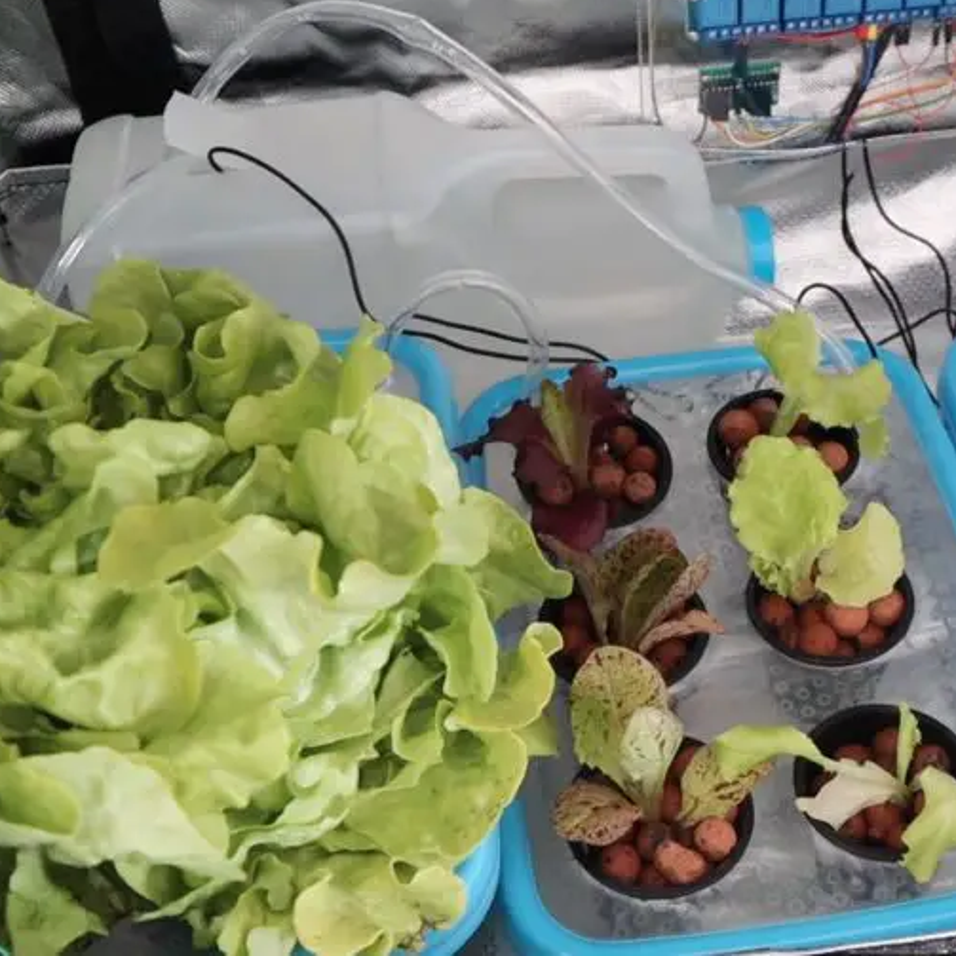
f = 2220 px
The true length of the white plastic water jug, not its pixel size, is 0.258 meters.
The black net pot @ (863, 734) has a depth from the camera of 0.710 meters.
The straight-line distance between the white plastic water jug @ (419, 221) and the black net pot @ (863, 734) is 0.252 meters.
